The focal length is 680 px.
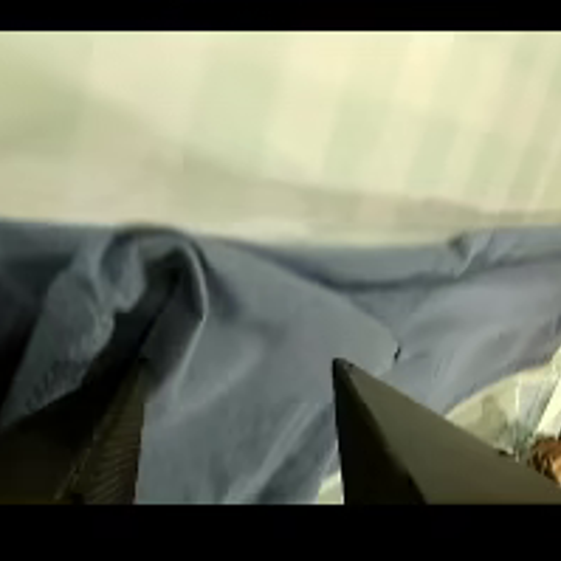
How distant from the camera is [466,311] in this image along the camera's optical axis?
1.532 ft

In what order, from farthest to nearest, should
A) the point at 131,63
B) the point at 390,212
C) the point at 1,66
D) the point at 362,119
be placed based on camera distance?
the point at 390,212 → the point at 362,119 → the point at 131,63 → the point at 1,66

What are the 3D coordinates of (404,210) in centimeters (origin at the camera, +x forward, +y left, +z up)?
(33.9, -6.2, 3.5)

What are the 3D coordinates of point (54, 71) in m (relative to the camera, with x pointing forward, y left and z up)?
(0.161, 0.054, 0.051)

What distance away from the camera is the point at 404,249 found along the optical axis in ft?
1.16

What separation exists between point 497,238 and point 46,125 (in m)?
0.35

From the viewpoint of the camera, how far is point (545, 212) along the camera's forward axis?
0.52m

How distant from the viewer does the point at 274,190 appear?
0.25 meters

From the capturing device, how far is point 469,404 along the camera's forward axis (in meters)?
0.57

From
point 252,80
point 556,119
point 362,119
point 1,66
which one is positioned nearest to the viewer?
point 1,66

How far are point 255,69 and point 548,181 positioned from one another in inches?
13.68

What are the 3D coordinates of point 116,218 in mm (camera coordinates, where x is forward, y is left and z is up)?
(195, 48, 18)

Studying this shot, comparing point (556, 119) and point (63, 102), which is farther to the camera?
point (556, 119)

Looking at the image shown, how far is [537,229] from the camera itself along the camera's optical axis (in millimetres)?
519

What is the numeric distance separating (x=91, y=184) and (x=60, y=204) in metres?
0.01

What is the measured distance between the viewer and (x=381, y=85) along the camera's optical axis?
0.910 ft

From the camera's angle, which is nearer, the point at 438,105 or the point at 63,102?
the point at 63,102

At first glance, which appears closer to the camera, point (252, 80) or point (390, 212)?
point (252, 80)

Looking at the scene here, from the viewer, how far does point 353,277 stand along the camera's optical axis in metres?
0.32

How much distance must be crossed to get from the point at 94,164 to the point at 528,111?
0.31m

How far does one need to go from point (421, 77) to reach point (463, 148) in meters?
0.07

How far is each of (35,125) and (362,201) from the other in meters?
0.17

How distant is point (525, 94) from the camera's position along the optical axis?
398 millimetres
